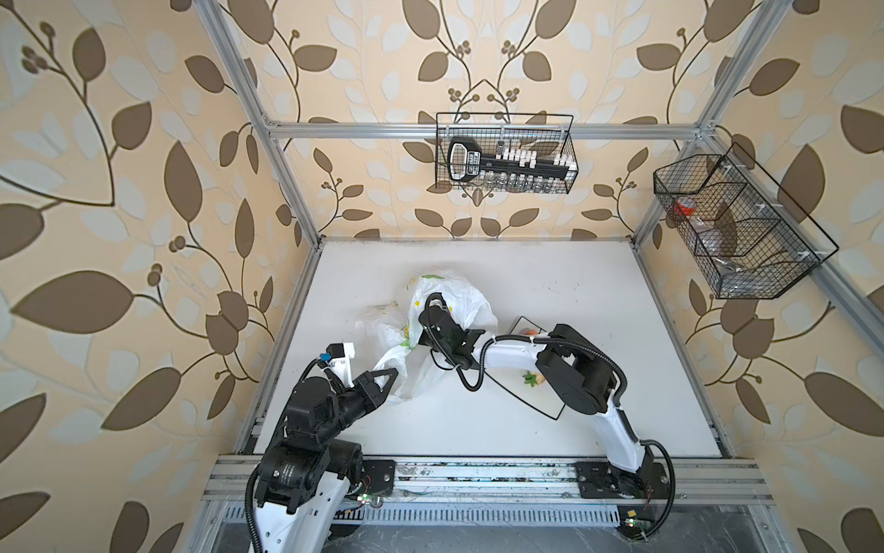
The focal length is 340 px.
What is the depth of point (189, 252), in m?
0.700
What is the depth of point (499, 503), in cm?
72.5
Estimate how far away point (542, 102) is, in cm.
88.6
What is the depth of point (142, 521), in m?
0.609
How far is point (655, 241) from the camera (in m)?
1.185
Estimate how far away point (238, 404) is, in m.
0.852
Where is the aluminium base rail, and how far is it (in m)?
(427, 491), 0.740 m
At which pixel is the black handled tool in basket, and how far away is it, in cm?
(466, 161), 85.9 cm
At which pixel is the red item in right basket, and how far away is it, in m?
(684, 210), 0.906 m
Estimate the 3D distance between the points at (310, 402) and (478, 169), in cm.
65.3
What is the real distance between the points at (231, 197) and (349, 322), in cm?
44.5
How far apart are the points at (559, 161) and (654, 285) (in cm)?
61.9
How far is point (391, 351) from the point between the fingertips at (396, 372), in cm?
4.8
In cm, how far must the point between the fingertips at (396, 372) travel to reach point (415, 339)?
8.7
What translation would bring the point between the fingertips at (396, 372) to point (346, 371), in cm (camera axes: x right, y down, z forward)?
-8.2, -2.2, -7.0
